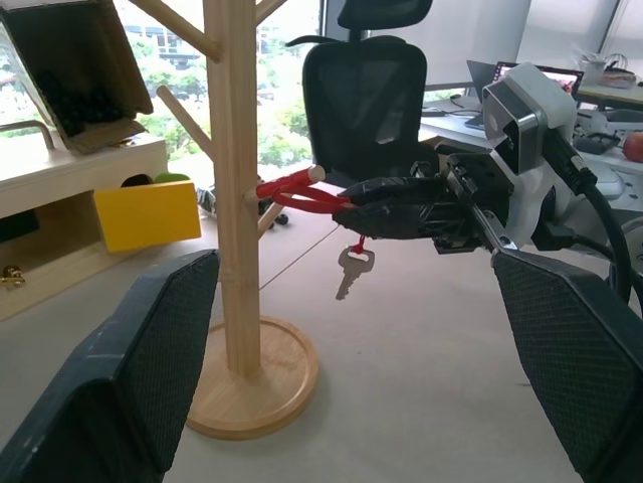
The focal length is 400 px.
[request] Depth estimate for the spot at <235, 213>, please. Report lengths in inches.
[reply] 9.7
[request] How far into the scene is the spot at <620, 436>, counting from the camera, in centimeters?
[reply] 6.1
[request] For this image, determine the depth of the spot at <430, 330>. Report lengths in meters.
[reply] 0.401
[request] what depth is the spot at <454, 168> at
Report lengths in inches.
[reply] 9.2
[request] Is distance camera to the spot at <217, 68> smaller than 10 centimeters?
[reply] no
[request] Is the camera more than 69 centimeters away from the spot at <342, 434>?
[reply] no
